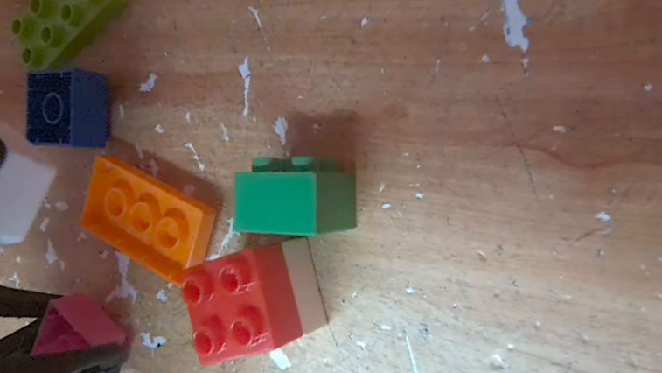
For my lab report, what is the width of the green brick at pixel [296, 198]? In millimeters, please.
24 millimeters

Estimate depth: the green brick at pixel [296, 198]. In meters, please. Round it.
0.19 meters

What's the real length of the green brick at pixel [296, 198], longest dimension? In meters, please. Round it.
0.04 meters

